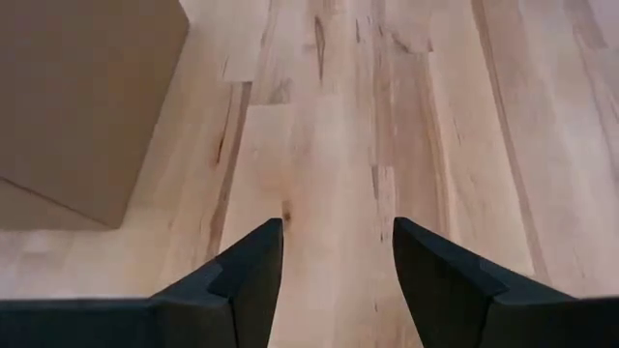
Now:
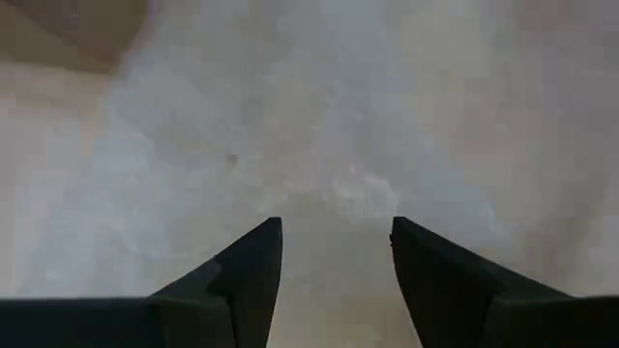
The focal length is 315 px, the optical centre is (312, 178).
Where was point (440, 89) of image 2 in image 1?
[330, 203]
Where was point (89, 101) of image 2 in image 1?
[64, 249]
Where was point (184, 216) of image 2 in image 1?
hidden
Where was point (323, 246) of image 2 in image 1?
hidden
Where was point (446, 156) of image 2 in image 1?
[342, 247]
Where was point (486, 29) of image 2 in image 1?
[352, 161]
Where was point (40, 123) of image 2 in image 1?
[14, 276]
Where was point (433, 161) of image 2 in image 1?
[334, 253]
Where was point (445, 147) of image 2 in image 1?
[340, 241]
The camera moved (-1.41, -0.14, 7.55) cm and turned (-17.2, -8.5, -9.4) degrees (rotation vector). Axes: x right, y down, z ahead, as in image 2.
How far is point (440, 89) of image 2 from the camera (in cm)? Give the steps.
In image 1: (330, 203)
Lens distortion: small
Without the rotation = (330, 203) rotated by (17.2, 8.5, 9.4) degrees = (382, 114)
Shift in x = 382 − 440 = -58 px
Pixels from centre = 382 − 312 = 70 px
Depth = (focal length × move right − pixels from centre × move ahead) ÷ shift = (315 × (-1.41) − 70 × 7.55) ÷ (-58) = (-444.15 − 528.5) ÷ (-58) = -972.65 ÷ (-58) = 16.8 cm
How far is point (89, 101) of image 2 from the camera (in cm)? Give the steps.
In image 1: (64, 249)
Lens distortion: small
Without the rotation = (64, 249) rotated by (17.2, 8.5, 9.4) degrees = (133, 118)
Shift in x = 133 − 89 = 44 px
Pixels from centre = 133 − 312 = -179 px
Depth = (focal length × move right − pixels from centre × move ahead) ÷ shift = (315 × (-1.41) − (-179) × 7.55) ÷ 44 = (-444.15 − (-1351.45)) ÷ 44 = 907.3 ÷ 44 = 20.6 cm
